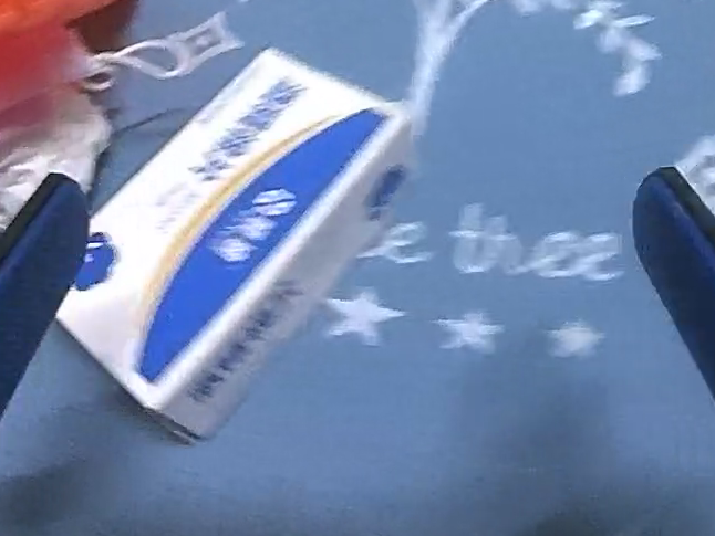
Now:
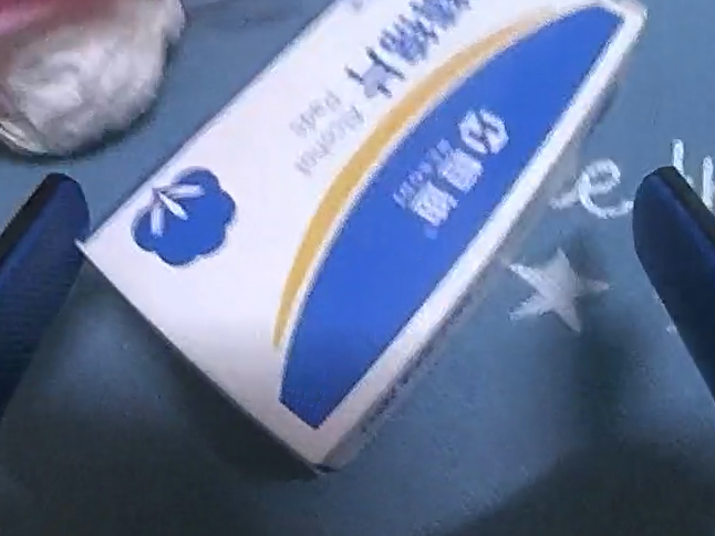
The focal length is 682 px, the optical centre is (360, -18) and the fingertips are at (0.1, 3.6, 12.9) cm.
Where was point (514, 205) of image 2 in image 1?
[288, 252]
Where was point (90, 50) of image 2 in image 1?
[39, 160]
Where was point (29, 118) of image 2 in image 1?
[4, 208]
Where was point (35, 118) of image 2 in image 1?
[8, 207]
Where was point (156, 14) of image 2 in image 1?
[87, 133]
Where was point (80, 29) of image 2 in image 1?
[31, 146]
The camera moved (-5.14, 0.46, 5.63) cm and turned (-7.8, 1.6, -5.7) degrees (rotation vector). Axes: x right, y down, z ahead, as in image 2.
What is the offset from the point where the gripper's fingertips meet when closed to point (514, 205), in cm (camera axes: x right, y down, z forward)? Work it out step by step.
Same point in image 1: (288, 252)
Lens distortion: significant, but it mostly cancels in the depth
Corrected for the turn = (288, 252) rotated by (7.8, -1.6, 5.7) degrees = (251, 141)
Shift in x = 251 - 514 = -263 px
Pixels from centre = 251 - 360 = -109 px
Depth = (focal length × move right - pixels from centre × move ahead) / shift = (682 × (-5.14) - (-109) × 5.63) / (-263) = (-3505.48 - (-613.67)) / (-263) = -2891.81 / (-263) = 11.0 cm
Right of the camera ≈ 2.6 cm
Down from the camera ≈ 3.8 cm
From the fingertips = (right, down, depth) - fingertips = (2.6, 3.8, 11.0) - (0.1, 3.6, 12.9) = (2.5, 0.2, -1.9) cm
Between the fingers? maybe
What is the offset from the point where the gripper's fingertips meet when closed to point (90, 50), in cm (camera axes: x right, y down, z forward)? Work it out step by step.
Same point in image 1: (39, 160)
Lens distortion: too large to triangulate
Depth ≈ 13.6 cm
Right of the camera ≈ -5.7 cm
Down from the camera ≈ 1.4 cm
From the fingertips = (right, down, depth) - fingertips = (-5.7, 1.4, 13.6) - (0.1, 3.6, 12.9) = (-5.8, -2.2, 0.7) cm
Between the fingers? no
